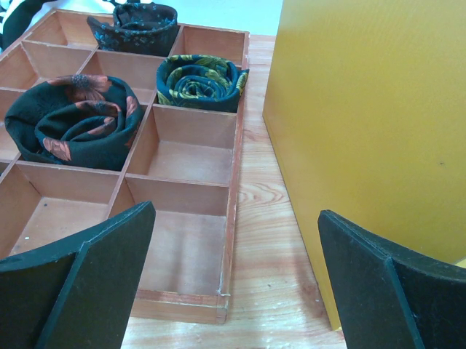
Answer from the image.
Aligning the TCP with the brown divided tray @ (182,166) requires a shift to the left.
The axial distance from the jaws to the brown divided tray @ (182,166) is 10.7 cm.
